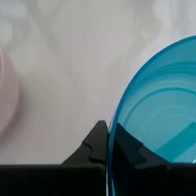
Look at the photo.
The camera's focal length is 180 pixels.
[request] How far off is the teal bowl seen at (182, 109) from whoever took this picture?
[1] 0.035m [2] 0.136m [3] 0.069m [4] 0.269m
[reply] 2
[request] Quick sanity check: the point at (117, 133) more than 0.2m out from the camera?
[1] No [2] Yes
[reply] 1
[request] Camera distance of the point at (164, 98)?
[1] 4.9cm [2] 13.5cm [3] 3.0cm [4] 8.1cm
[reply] 2
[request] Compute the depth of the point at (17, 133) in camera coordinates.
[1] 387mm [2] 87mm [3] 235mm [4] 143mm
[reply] 3
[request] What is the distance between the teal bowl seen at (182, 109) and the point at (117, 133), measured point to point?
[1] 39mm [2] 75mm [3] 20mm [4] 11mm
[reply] 2
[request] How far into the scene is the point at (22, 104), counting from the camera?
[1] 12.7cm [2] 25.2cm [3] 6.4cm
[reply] 2
